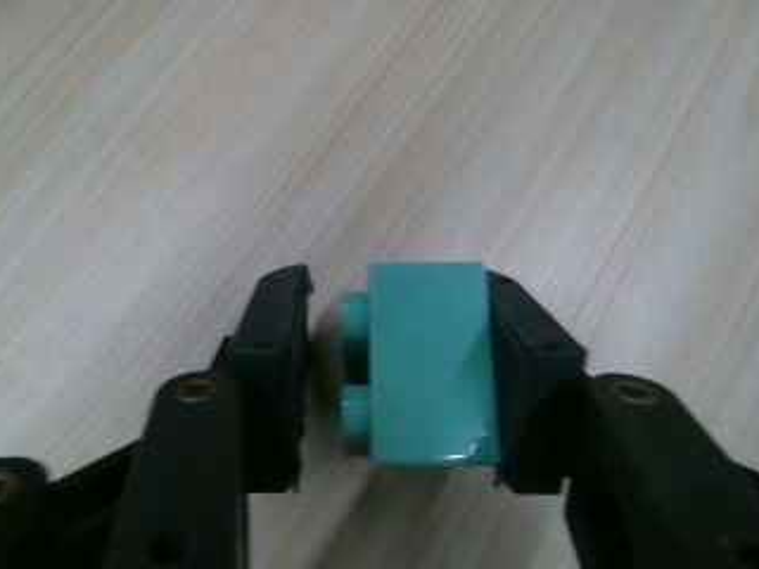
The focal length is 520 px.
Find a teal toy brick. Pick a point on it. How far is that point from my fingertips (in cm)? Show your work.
Where the fingertips would meet: at (382, 319), depth ≈ 11.4 cm
Teal toy brick: at (421, 411), depth ≈ 7.7 cm
Ahead = object depth - fingertip depth = 7.7 - 11.4 = -3.7 cm
Right of the fingertips ≈ 0.3 cm
Down from the fingertips ≈ 1.2 cm
Total distance = √(ahead² + right² + down²) = √((-3.7)² + 0.3² + 1.2²) = 3.9 cm
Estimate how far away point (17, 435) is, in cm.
10.8
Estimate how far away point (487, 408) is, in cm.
7.8
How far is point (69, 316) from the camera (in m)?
0.116
